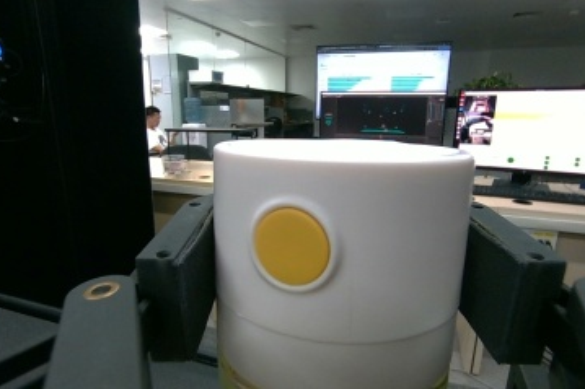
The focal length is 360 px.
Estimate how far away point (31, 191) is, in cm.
116.5
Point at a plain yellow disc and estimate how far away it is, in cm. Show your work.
Position in the image: (292, 246)
Edge pixels: (273, 208), (309, 281)
Size in pixels = √((309 - 273)² + (281 - 208)²) = 81 px
Physical size ≈ 1.5 cm
Distance from the camera = focal length × physical size / size in pixels = 360 × 1.5 / 81 = 6.7 cm
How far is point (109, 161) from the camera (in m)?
1.185
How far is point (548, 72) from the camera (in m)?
5.011
